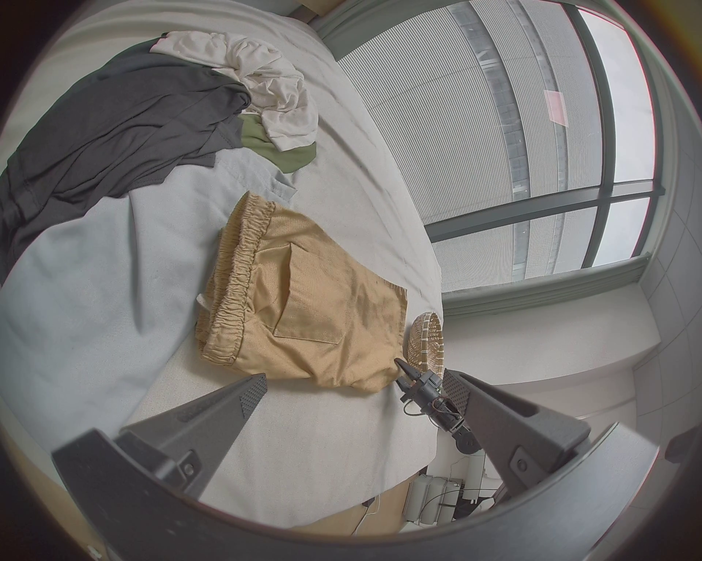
Prompt: Of the two, the point at 433,272 and the point at 497,302, which is closest to the camera?
Response: the point at 433,272

Prompt: Does the camera see the point at 484,192 at a greater distance than the point at 276,446? Yes or no?
Response: yes

Prompt: What depth would a depth sensor at the camera report for the point at 237,195?
Response: 190 mm

Prompt: Work out how far the point at 402,380 is from the camera's viewpoint.
Response: 432 mm

Prompt: Need depth of the point at 305,342 from the camera.
Response: 234 mm

Prompt: How far is the point at 402,380 away from the point at 433,272?
Response: 989 mm

